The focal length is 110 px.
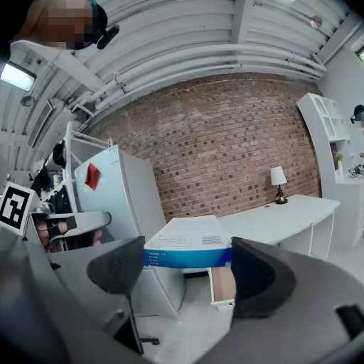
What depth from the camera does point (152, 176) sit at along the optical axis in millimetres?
1082

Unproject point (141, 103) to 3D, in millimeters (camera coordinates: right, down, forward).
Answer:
(-570, -1067, 1236)

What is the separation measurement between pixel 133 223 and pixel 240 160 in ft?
3.701

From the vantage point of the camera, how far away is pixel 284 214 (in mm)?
640

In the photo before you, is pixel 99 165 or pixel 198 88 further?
pixel 198 88

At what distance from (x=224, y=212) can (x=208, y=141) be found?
789mm

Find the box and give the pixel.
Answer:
[188,242]

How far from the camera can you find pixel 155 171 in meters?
1.200

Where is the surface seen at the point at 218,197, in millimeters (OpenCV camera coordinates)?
(386, 163, 1089)

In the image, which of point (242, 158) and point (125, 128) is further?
point (125, 128)

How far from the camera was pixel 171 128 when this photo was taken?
1.166m

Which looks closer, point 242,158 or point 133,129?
point 242,158

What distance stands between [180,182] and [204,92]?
1.167 meters

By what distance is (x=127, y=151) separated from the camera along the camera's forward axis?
126.3 centimetres

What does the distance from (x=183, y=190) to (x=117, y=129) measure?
124.7cm

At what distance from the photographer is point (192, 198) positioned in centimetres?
113.5

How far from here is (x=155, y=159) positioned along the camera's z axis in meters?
1.198

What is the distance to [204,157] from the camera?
1.107 m
